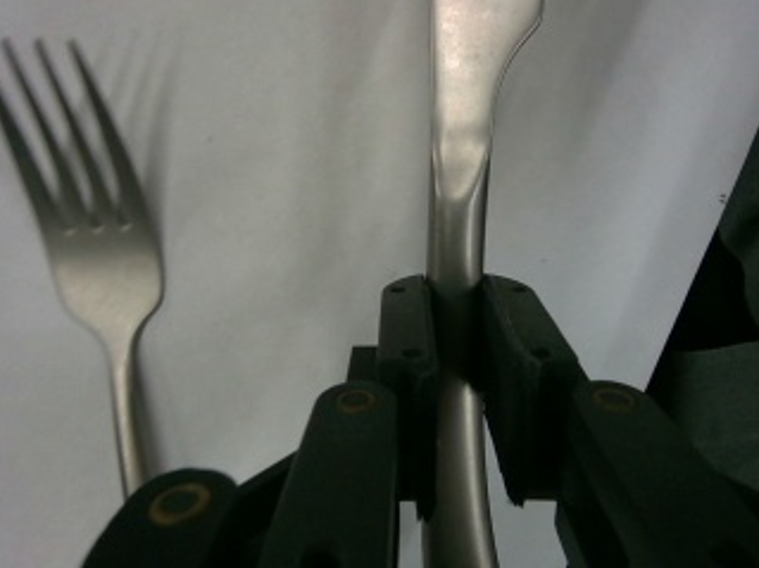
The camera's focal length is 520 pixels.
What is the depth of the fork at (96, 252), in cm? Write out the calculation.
Physical size ≈ 2.4 cm
Edges: (53, 268), (154, 233)
Size in pixels = √((154 - 53)² + (268 - 233)²) = 107 px
Distance = focal length · physical size / size in pixels = 520 · 2.4 / 107 = 11.7 cm
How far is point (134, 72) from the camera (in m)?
0.119
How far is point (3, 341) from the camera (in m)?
0.118
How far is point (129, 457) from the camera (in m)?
0.126
